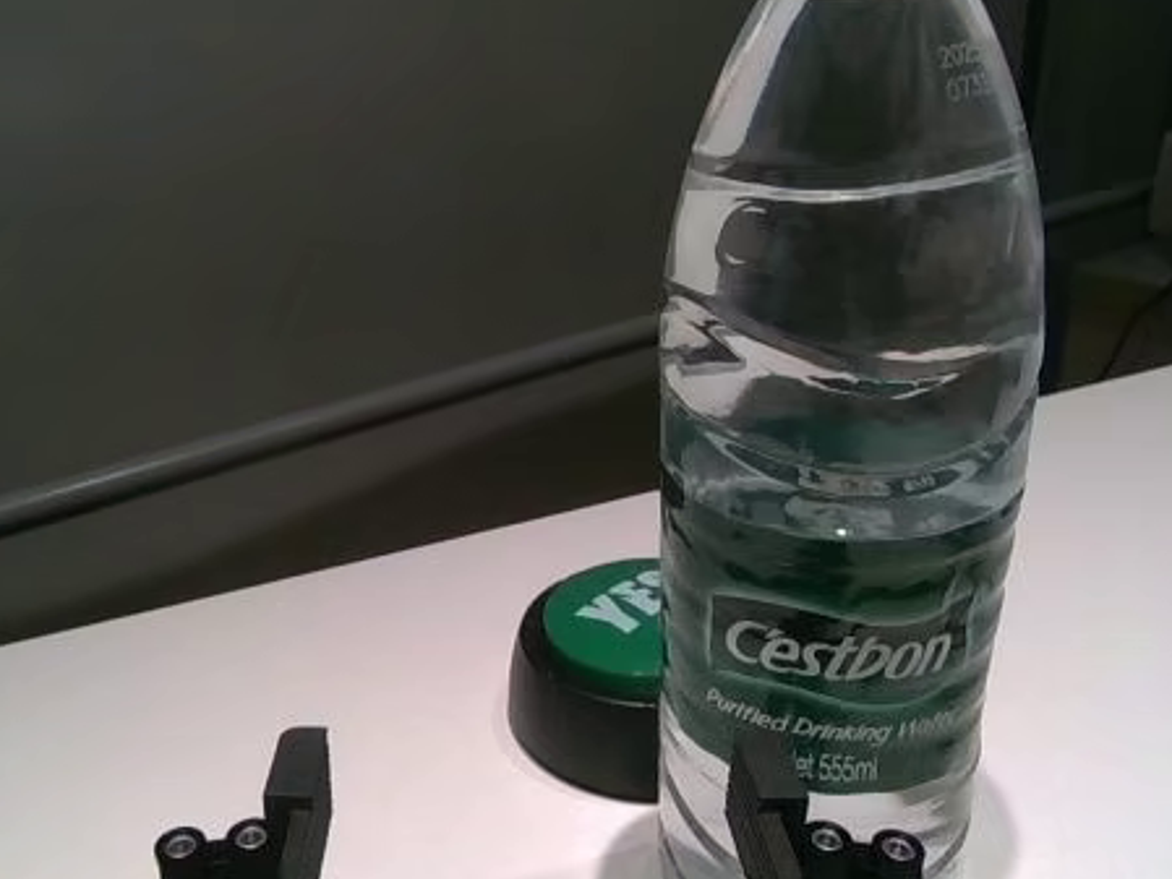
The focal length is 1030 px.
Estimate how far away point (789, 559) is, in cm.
16.7
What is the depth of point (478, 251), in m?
0.867
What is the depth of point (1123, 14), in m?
1.179
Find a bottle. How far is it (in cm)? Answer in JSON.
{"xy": [854, 267], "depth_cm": 15.1}
